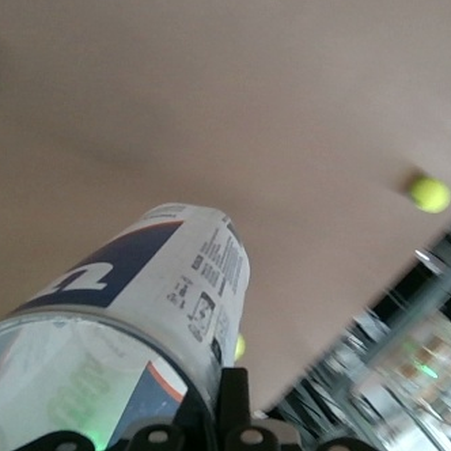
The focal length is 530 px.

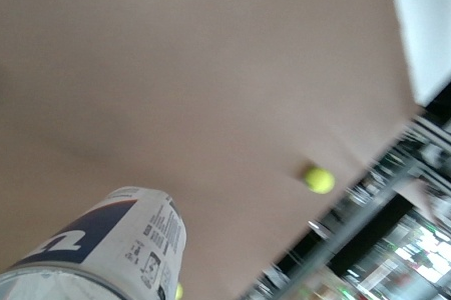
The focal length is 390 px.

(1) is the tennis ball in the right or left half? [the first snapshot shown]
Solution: Right
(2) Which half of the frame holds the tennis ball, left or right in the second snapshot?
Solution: Right
